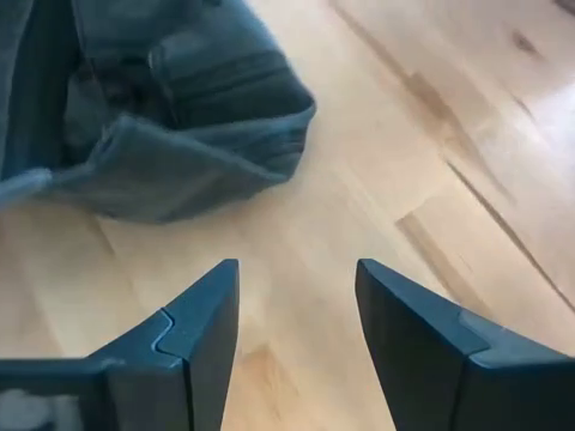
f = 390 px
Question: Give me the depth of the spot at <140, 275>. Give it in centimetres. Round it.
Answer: 20 cm

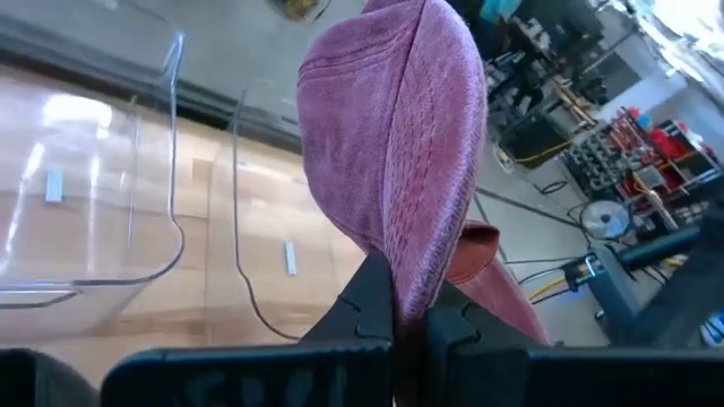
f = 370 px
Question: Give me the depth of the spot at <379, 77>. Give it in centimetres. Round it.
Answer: 12 cm

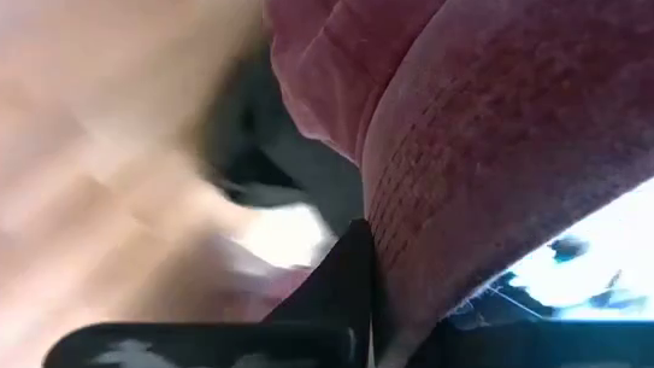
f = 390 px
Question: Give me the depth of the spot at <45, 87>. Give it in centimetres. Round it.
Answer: 27 cm

